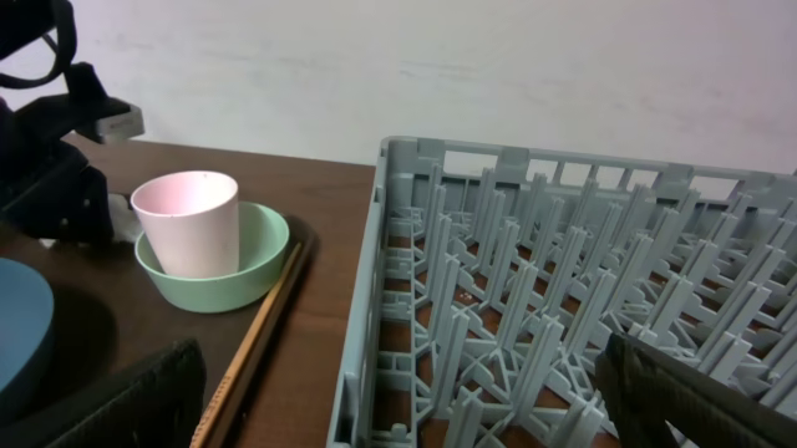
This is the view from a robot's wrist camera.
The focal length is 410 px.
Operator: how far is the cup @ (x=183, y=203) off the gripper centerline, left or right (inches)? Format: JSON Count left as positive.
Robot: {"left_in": 7.0}
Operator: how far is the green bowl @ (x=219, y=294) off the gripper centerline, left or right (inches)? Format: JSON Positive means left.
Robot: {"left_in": 5.3}
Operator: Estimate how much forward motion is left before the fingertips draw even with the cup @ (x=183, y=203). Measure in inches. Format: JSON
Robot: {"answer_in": 9.3}
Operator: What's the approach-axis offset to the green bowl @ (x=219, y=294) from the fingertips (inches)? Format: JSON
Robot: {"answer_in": 7.1}
